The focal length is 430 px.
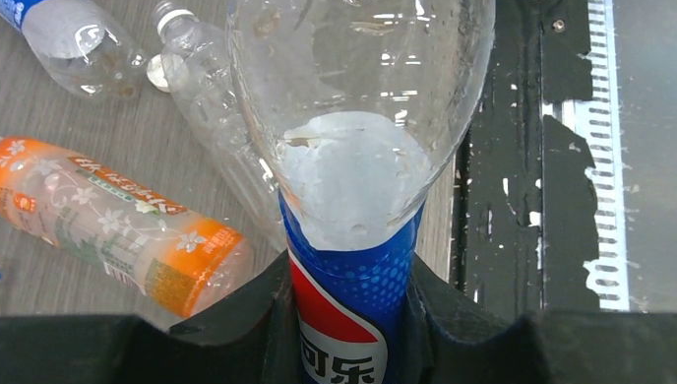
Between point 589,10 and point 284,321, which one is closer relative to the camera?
point 284,321

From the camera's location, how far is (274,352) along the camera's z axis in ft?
0.244

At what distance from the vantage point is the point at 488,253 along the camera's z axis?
321 mm

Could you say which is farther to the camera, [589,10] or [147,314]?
[589,10]

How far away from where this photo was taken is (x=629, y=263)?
317 mm

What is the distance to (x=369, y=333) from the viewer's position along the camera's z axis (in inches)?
3.70

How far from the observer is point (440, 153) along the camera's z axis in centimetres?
8.3

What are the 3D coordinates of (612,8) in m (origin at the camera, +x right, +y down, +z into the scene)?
(0.250, -0.168, 0.376)

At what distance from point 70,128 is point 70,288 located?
0.126 meters

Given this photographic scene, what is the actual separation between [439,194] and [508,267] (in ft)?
0.249

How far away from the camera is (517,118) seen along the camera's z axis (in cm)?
34.9

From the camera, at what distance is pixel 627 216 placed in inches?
12.85

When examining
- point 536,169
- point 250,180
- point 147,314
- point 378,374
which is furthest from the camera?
point 536,169

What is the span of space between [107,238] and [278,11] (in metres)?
0.230

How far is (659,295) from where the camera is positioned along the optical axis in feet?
1.019

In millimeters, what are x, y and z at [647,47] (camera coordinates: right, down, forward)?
(276, -129, 366)

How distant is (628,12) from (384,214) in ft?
1.393

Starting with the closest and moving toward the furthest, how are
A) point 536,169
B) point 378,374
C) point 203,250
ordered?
point 378,374, point 203,250, point 536,169

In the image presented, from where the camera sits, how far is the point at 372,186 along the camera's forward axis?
0.259 feet

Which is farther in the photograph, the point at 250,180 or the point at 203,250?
the point at 250,180

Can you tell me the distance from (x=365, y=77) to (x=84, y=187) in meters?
0.255

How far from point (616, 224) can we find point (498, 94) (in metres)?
0.141

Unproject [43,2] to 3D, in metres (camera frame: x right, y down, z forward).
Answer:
(-0.206, -0.132, 0.304)
